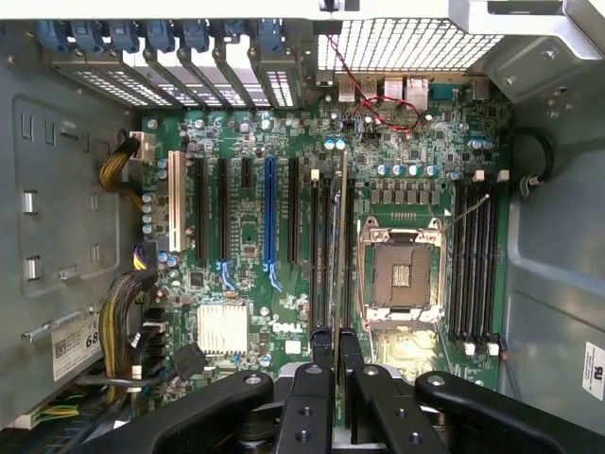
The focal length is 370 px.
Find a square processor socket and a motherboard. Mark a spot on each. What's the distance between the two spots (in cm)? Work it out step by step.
Square processor socket: at (402, 267), depth ≈ 32.8 cm
Motherboard: at (290, 222), depth ≈ 32.3 cm
Gap in the image plane ≈ 10.5 cm
Depth gap = 32.8 − 32.3 = 0.5 cm
Straight-line distance = √(gap in the image plane² + depth gap²) = √(10.5² + 0.5²) = 10.5 cm
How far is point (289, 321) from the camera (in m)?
0.34
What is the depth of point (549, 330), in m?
0.27
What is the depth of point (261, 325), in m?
0.34
